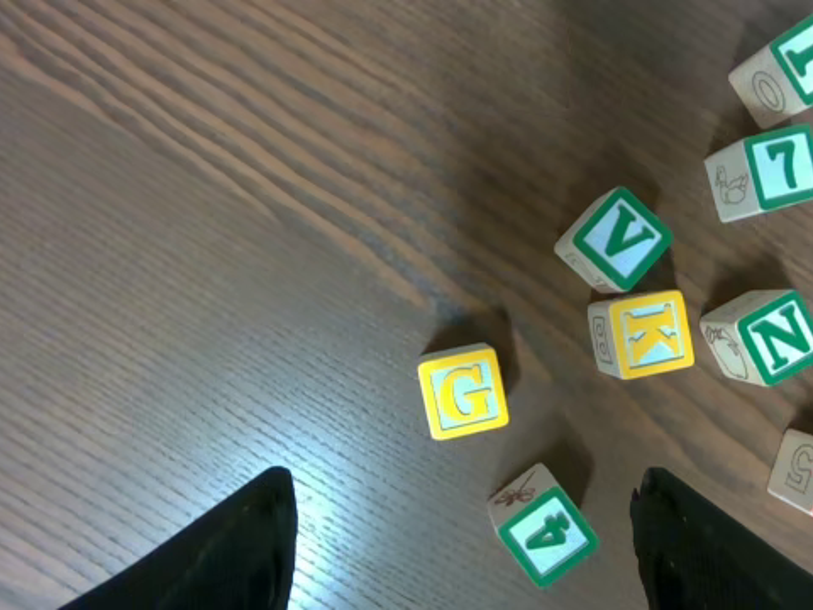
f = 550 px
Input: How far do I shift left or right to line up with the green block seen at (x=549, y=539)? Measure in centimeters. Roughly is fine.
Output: right: 3
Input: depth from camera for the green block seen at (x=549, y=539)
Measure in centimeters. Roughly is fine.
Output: 21
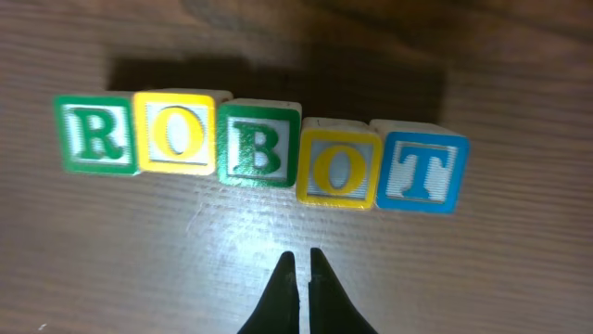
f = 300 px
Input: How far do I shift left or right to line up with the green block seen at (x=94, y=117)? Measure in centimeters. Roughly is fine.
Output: left: 7
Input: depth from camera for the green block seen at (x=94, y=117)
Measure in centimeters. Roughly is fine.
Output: 11
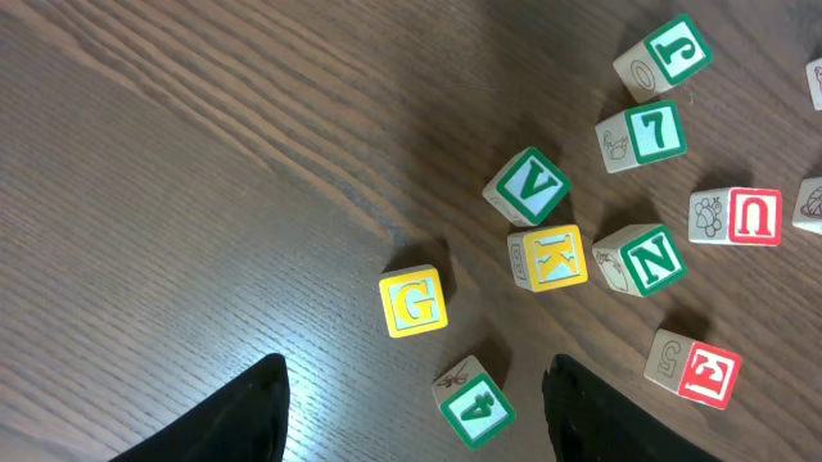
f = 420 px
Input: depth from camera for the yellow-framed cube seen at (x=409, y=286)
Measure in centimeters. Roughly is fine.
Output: 21
